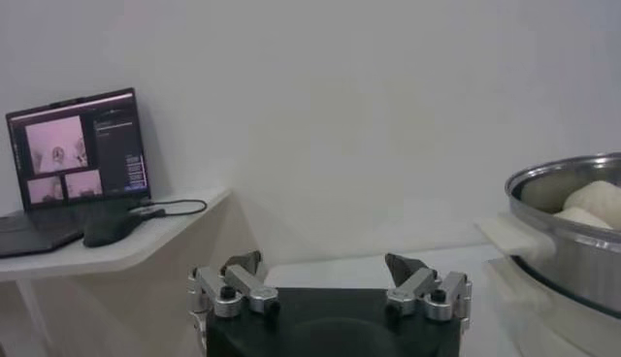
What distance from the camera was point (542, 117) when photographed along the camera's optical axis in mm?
606

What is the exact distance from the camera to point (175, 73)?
2.275ft

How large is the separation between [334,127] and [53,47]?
0.670 meters

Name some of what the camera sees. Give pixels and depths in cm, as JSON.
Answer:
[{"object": "laptop", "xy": [74, 160], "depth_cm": 72.8}]

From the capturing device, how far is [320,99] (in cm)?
65.9

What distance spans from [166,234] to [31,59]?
0.620m

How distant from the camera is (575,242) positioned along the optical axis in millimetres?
266

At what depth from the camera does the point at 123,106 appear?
69.4cm

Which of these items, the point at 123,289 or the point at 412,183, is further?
the point at 123,289

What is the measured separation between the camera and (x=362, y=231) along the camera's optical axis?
0.707 m

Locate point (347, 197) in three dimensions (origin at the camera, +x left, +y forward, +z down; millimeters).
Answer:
(-78, 696, 38)

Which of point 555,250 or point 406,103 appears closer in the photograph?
point 555,250

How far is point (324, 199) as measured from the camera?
70.5 centimetres

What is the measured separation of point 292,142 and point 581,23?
22.48 inches

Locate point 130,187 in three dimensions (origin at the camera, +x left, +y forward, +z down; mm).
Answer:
(408, 713, 18)

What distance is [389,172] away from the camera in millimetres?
671

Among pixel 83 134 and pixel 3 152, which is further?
pixel 3 152

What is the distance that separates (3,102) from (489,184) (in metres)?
1.140
